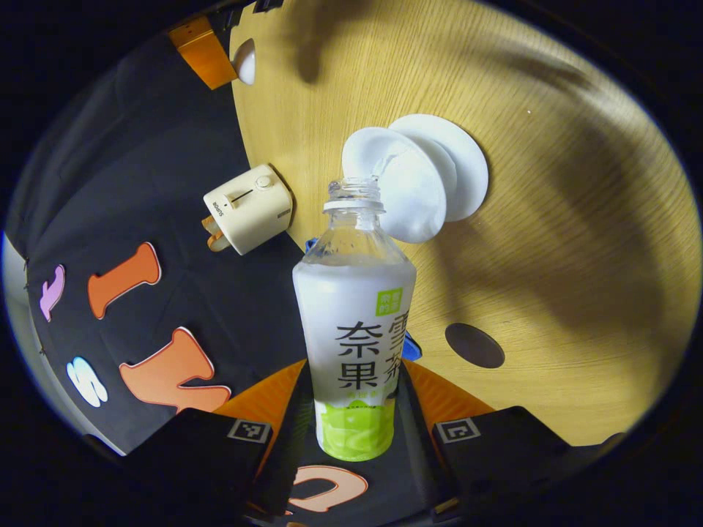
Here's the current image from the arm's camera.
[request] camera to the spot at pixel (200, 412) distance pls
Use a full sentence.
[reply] In camera coordinates, the spot at pixel (200, 412) has a depth of 6.1cm.
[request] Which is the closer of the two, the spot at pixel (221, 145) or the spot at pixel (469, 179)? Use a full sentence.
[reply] For the spot at pixel (221, 145) versus the spot at pixel (469, 179), closer to the camera is the spot at pixel (469, 179).
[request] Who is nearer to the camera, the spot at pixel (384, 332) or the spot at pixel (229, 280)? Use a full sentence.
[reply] Weighing the spot at pixel (384, 332) against the spot at pixel (229, 280) for camera distance, the nearer is the spot at pixel (384, 332).
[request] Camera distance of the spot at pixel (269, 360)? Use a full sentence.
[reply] In camera coordinates, the spot at pixel (269, 360) has a depth of 44.1cm.
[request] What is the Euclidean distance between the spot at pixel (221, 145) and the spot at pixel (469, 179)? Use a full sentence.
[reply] The estimated distance from the spot at pixel (469, 179) to the spot at pixel (221, 145) is 65.8cm.
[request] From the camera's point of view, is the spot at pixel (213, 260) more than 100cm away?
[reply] no
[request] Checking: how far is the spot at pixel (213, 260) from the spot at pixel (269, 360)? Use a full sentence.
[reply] The straight-line distance between the spot at pixel (213, 260) and the spot at pixel (269, 360) is 32.3cm.
